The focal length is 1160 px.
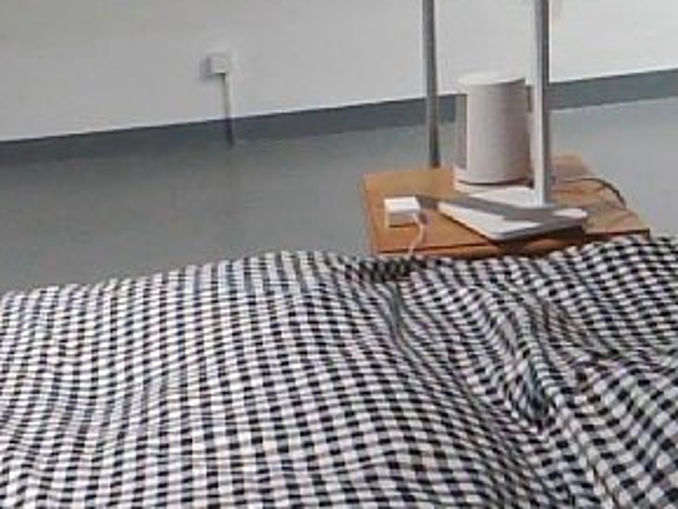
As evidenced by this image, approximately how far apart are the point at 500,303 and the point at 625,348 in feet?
0.795

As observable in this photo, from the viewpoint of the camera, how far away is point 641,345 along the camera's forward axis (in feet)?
3.694

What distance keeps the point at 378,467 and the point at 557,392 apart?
0.229 m

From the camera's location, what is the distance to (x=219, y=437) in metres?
1.006

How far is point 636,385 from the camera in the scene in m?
1.002

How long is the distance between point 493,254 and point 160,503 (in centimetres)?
92.0

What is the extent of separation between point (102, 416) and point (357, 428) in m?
0.273

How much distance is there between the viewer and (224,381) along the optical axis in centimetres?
112.9

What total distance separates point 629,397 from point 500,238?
0.750 metres

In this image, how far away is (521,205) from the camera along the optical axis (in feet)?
6.018

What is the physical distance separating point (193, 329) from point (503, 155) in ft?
2.809

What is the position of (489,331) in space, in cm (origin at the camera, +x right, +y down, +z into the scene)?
(16.4, 8.6, 129.5)

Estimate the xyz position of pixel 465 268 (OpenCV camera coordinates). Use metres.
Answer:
(0.163, 0.019, 1.523)

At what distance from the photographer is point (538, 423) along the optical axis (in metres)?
1.076

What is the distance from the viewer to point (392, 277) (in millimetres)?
1496

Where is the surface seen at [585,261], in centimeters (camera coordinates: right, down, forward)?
(30.7, 1.1, 150.3)

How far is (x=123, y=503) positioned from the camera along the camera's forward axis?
36.02 inches

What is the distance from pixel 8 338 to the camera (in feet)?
4.453
